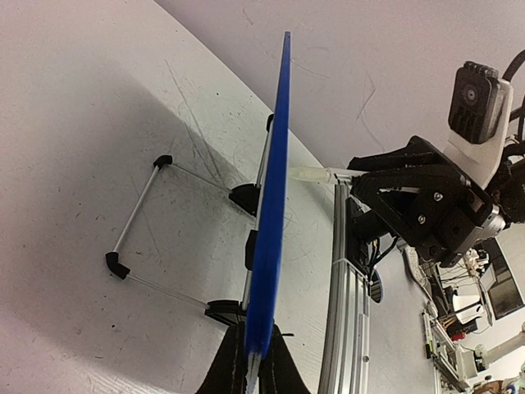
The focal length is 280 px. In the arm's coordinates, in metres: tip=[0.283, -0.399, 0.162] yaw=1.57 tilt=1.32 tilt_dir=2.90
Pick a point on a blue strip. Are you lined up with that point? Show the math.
Blue strip: pixel (268, 248)
Where the gripper would land, going straight down: (122, 361)
Offset right in the image: about -0.028 m, ignoring height (the point only appears right of the landing spot because of the viewpoint)
Offset up in the image: about 0.008 m
Image right, in the arm's axes = (cos(yaw), sin(yaw)) = (cos(1.57), sin(1.57)) = (0.001, 1.000)
Image up, in the arm's axes = (-sin(yaw), cos(yaw)) = (-1.000, 0.001)
Move = offset right * image right + offset up * image up = -0.028 * (0.001, 1.000) + 0.008 * (-1.000, 0.001) = (-0.008, -0.028) m
New position = tip + move = (0.283, -0.399) + (-0.008, -0.028) = (0.275, -0.427) m
Length of the move = sqrt((-0.008)^2 + (-0.028)^2) = 0.029 m
Lined up (within 0.02 m)? 0.029 >= 0.02, so no
